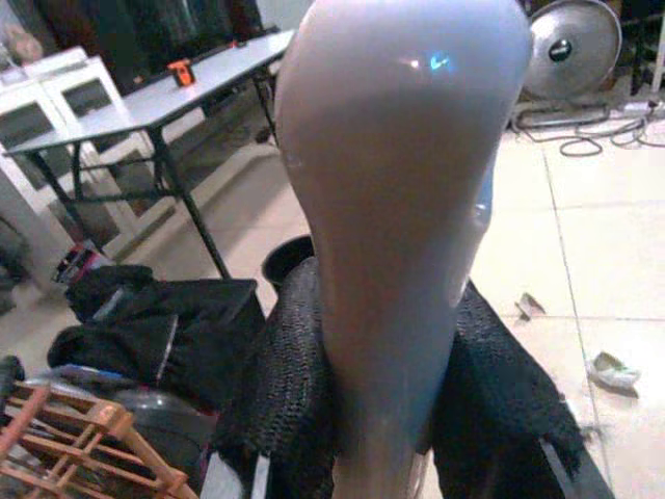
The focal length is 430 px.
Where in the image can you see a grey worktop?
[166, 100]

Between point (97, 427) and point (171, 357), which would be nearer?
point (97, 427)

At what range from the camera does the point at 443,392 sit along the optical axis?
68mm

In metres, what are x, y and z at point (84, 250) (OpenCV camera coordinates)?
(-0.764, -0.003, 1.296)

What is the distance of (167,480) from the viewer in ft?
1.790

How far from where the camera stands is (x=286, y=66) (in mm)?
68

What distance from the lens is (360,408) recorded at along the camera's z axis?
6.5cm

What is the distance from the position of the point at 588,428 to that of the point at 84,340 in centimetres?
105.5

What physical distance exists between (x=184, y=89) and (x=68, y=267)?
26.86 inches

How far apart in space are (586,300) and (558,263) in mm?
161

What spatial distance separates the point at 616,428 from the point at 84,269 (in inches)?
55.77

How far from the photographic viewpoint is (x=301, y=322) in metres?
0.066

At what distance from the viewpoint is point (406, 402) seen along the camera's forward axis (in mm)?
63

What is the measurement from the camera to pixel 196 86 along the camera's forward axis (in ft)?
4.614

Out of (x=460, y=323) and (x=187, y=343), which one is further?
(x=187, y=343)

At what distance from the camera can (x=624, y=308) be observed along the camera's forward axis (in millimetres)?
1013

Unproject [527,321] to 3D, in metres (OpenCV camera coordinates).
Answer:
(0.480, 0.177, 1.056)

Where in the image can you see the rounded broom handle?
(401, 207)

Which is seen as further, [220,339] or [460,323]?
[220,339]
